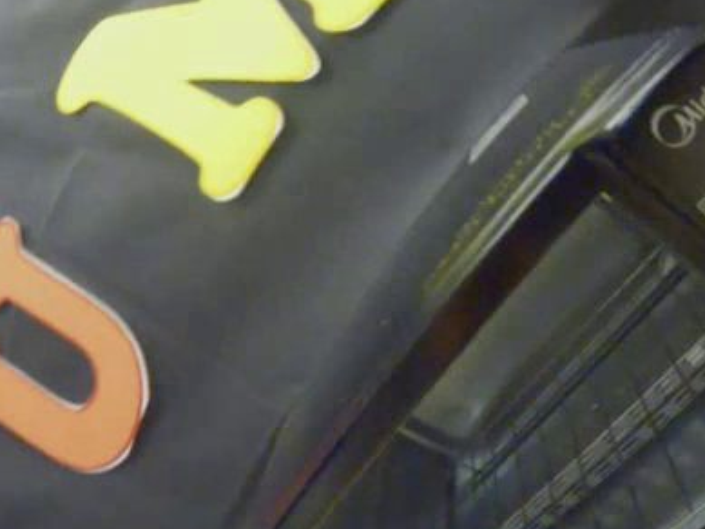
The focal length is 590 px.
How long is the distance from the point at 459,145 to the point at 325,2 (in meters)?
0.21

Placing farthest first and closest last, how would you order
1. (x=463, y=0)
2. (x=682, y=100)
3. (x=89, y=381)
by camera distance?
(x=89, y=381), (x=463, y=0), (x=682, y=100)

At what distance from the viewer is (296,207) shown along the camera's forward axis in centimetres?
55.9

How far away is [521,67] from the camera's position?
482 mm

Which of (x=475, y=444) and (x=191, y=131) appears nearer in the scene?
(x=475, y=444)

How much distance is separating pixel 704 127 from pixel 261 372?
0.54m

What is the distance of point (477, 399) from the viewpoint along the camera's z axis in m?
0.42

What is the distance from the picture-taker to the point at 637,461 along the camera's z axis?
251 millimetres

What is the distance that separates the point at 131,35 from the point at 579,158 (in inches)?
23.29

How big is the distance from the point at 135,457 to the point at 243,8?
576 mm

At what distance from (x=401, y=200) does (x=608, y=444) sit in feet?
1.05

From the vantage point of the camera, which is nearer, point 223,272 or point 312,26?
point 312,26

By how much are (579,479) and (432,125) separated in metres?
0.36

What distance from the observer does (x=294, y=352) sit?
1.931 feet

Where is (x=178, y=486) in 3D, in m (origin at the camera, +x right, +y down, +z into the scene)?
(-0.226, 0.288, 0.660)

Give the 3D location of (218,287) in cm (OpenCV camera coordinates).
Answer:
(-13.6, 2.0, 59.5)

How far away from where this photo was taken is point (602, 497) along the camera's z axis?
9.99 inches

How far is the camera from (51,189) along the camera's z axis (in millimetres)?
617

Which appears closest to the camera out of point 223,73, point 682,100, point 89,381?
point 682,100

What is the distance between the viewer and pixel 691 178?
5.01 inches

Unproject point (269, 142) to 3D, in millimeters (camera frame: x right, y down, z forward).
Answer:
(-83, -134, 554)

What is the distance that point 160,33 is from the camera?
55.8 cm

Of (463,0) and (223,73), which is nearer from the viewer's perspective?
(463,0)
